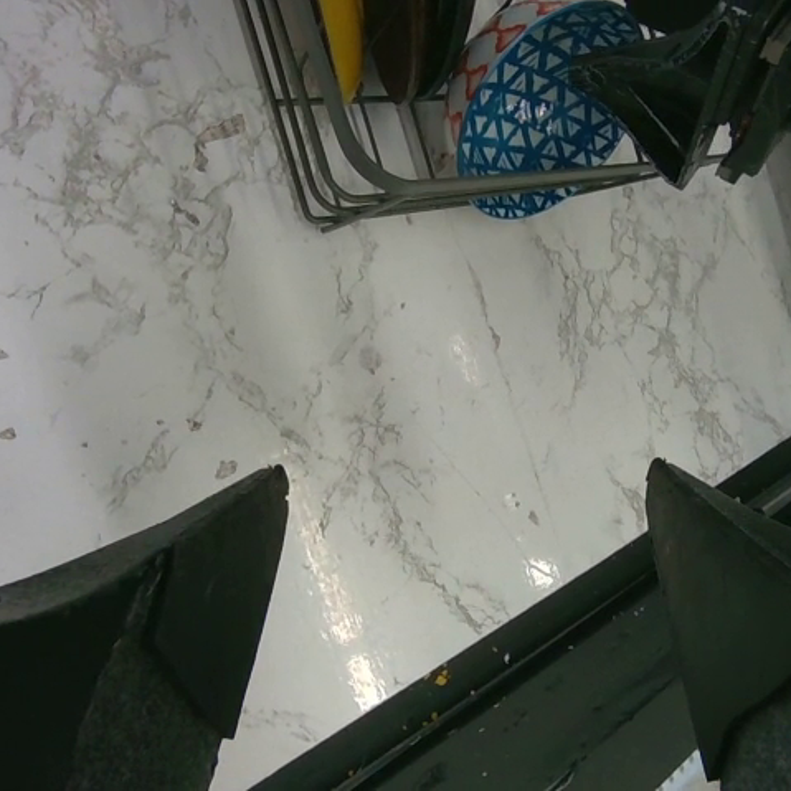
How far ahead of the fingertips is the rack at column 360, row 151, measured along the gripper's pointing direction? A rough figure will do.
About 6 in, forward only.

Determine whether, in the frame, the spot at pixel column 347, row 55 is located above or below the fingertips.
In the frame, the spot at pixel column 347, row 55 is above the fingertips.

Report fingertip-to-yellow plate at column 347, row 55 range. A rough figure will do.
Around 8 in, I'd say.

